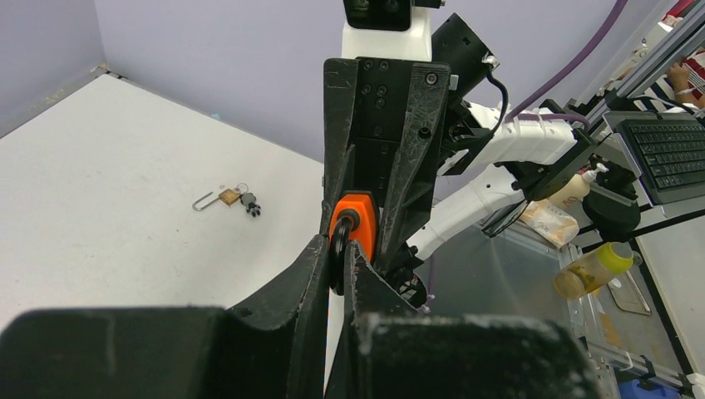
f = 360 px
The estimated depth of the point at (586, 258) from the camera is 82.4 cm.
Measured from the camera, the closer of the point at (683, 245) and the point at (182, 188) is the point at (182, 188).
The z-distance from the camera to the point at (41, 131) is 68.6 cm.
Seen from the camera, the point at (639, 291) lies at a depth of 229.1 cm.
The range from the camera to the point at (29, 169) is 62.8 cm.
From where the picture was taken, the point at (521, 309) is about 79.5 cm away.
